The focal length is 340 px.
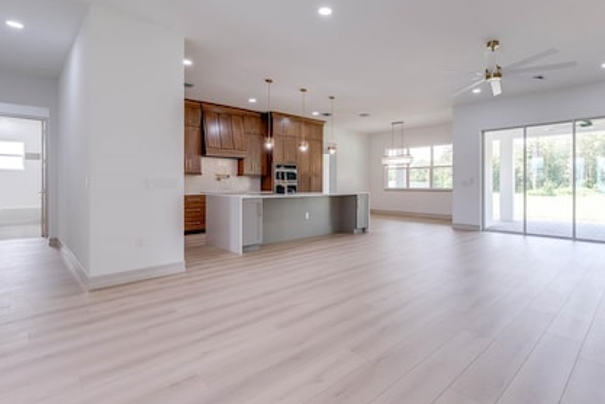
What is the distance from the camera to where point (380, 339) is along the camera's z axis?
2375mm

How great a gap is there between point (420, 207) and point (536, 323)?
28.4 ft

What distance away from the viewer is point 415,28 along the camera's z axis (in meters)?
3.77

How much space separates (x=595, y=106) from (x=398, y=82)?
3.57 m

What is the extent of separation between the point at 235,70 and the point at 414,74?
9.69 feet

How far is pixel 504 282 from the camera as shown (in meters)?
3.53

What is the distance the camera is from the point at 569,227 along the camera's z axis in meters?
6.38

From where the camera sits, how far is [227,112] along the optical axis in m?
8.34

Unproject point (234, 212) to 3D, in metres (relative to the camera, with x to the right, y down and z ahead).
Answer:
(-1.03, 0.15, 5.63)

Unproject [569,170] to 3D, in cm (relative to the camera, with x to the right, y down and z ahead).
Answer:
(513, -61, 601)

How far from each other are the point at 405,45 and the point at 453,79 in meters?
1.85

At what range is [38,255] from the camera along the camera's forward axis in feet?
18.6

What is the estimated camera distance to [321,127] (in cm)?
990

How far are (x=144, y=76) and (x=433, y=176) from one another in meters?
8.82

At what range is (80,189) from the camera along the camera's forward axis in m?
4.30

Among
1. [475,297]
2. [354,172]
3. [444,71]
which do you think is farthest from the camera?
[354,172]

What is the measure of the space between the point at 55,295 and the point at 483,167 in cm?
746

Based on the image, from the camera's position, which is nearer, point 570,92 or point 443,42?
point 443,42

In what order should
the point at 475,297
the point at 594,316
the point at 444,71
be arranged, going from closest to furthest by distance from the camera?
the point at 594,316 → the point at 475,297 → the point at 444,71

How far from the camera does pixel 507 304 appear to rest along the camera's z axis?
114 inches

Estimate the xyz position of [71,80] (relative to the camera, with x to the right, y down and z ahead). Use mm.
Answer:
(-2928, -1591, 4739)

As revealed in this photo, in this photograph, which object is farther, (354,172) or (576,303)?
(354,172)

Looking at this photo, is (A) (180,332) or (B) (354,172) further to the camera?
(B) (354,172)
